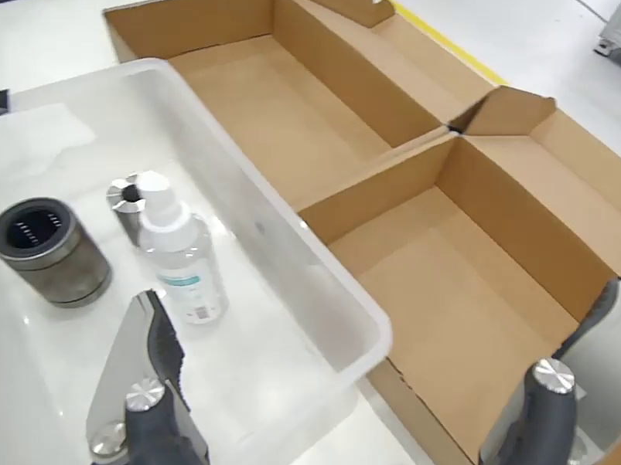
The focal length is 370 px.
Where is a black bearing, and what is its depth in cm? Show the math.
Location: (49, 251)
Edge pixels: (11, 206), (93, 300)
Size in the image = sqrt((93 - 11)^2 + (300 - 206)^2) = 125 px
True size: about 8.2 cm
Distance from the camera = focal length * true size / size in the image = 370 * 8.2 / 125 = 24.3 cm
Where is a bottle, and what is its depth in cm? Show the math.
Location: (179, 259)
Edge pixels: (148, 264), (208, 229)
Size in the image = sqrt((208 - 148)^2 + (264 - 229)^2) = 69 px
True size: about 3.9 cm
Distance from the camera = focal length * true size / size in the image = 370 * 3.9 / 69 = 20.9 cm
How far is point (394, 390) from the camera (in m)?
0.254
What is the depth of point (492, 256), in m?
0.375
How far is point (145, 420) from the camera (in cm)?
7.6
